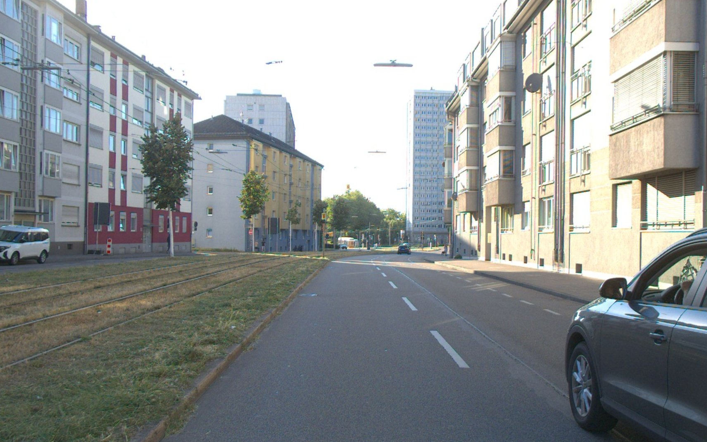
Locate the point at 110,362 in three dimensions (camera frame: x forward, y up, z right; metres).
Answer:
(7.73, -1.55, -2.79)

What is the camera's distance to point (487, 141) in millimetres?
38204

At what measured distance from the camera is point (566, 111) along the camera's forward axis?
26.6m

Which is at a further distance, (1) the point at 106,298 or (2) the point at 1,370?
(1) the point at 106,298

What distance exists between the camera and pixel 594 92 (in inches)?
920

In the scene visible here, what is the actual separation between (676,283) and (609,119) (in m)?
19.1

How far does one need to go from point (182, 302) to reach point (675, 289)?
38.0 feet

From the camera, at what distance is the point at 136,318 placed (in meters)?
12.2

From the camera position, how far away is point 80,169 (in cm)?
4811

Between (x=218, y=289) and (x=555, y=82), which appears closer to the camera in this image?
(x=218, y=289)

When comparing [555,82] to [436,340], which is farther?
[555,82]

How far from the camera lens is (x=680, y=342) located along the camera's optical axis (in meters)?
3.77

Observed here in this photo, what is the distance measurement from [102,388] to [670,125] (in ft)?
47.6

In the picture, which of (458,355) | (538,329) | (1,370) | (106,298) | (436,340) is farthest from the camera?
(106,298)

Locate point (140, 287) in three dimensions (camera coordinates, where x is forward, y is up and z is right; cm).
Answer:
(1926, -180, -608)

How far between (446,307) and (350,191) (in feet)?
137

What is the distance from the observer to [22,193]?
4066 centimetres

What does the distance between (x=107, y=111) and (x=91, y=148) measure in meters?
3.80

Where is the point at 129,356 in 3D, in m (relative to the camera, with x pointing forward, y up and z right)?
(8.00, -1.54, -2.66)

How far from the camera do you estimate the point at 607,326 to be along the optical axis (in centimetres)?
493

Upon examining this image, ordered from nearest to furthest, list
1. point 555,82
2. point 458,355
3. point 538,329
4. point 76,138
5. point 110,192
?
1. point 458,355
2. point 538,329
3. point 555,82
4. point 76,138
5. point 110,192

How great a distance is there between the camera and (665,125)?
16.1 metres

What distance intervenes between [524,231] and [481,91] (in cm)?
1455
